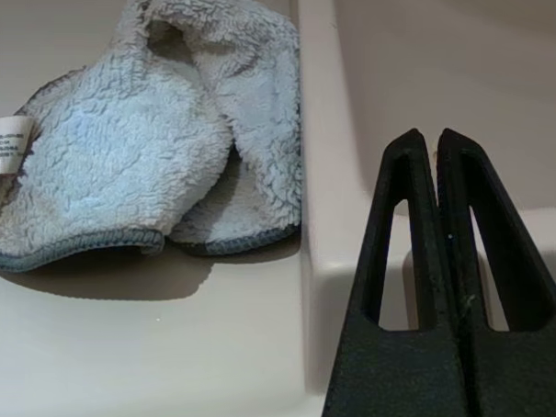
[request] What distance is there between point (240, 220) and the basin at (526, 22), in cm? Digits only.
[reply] 30.9
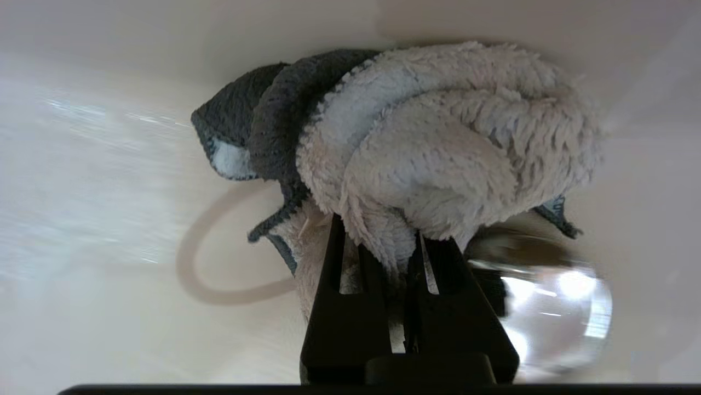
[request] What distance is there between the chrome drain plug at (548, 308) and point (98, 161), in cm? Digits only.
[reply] 19.7
